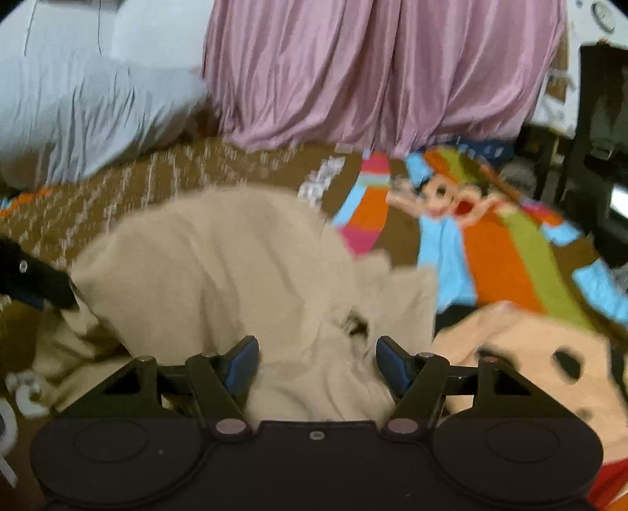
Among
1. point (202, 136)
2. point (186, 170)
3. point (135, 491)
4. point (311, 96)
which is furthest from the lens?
point (202, 136)

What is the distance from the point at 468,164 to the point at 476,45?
2.352 ft

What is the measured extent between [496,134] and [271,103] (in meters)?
1.035

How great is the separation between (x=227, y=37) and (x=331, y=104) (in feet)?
2.103

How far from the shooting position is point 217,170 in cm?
69.2

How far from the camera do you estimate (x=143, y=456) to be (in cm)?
4.0

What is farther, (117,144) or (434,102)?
(434,102)

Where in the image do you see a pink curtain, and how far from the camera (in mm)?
(385, 75), 1004 mm

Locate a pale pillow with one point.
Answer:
(79,114)

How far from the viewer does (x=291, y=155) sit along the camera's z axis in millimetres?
874

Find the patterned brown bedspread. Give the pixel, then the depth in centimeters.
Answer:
(165, 169), 68.7 centimeters

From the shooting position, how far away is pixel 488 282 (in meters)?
0.311

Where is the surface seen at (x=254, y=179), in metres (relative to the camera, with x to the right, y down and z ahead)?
(-0.150, -0.215, 0.654)

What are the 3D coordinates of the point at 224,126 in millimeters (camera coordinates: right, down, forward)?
(-468, -716, 1279)

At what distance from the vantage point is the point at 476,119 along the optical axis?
1089 mm

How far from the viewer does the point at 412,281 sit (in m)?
0.200

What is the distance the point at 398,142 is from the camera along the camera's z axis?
3.878 ft

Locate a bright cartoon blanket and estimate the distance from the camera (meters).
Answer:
(502, 244), 0.379 meters

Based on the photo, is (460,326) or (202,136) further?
(202,136)

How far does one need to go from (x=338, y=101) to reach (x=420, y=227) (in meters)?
0.858

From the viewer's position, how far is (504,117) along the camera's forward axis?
104.2 centimetres
